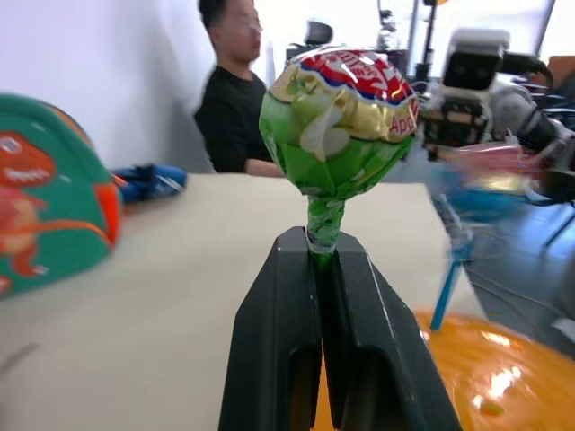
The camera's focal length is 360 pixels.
the spot at [352, 131] depth from viewpoint (millimetres) ... 67
the spot at [24, 266] depth from viewpoint (millimetres) ... 471
the spot at [334, 171] depth from viewpoint (millimetres) ... 69
the spot at [343, 82] depth from viewpoint (millimetres) ... 68
the spot at [358, 157] depth from viewpoint (millimetres) ... 68
the spot at [350, 267] depth from viewpoint (millimetres) ... 74
